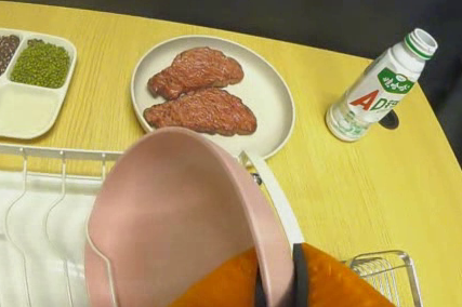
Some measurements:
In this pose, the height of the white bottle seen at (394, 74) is 19 cm.
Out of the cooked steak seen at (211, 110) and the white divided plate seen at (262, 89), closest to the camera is the cooked steak.
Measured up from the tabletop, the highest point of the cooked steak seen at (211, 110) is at 2 cm.
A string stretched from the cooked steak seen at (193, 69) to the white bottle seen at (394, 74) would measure 25 cm.
